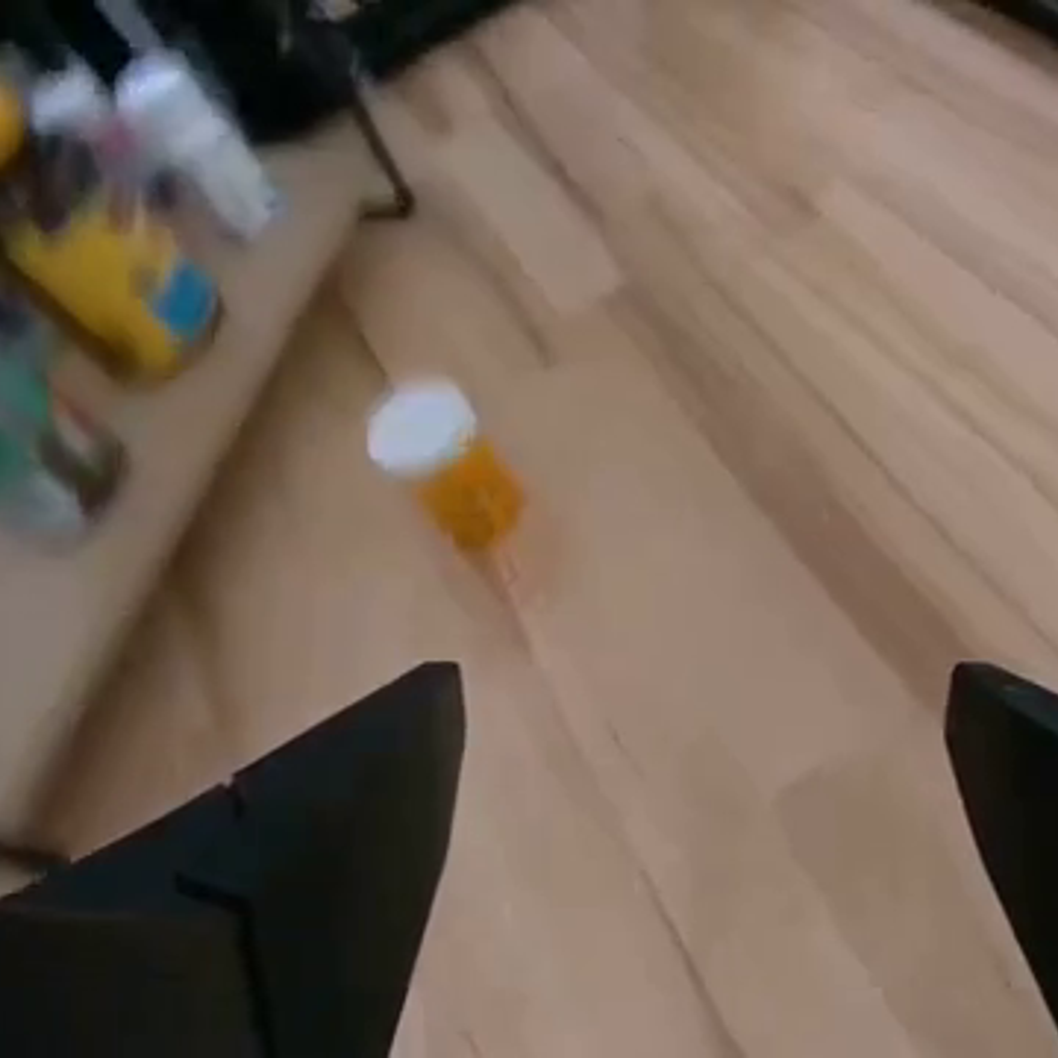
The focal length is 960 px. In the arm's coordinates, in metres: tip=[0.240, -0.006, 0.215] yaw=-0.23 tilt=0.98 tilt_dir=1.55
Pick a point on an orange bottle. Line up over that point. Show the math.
Orange bottle: at (445, 474)
Going straight down, the gripper lands at: (883, 991)
Error right in the image ≈ -0.139 m
Error up in the image ≈ 0.184 m
Image right, in the arm's axes = (cos(yaw), sin(yaw)) = (cos(-0.23), sin(-0.23)) = (0.974, -0.228)
Image up, in the arm's axes = (-sin(yaw), cos(yaw)) = (0.228, 0.974)
Move = error right * image right + error up * image up = -0.139 * (0.974, -0.228) + 0.184 * (0.228, 0.974) = (-0.093, 0.211) m
Goal = tip + move = (0.240, -0.006) + (-0.093, 0.211) = (0.147, 0.205) m
Distance to move = sqrt((-0.093)^2 + 0.211^2) = 0.231 m
Already lined up (within 0.02 m)? 0.231 >= 0.02, so no
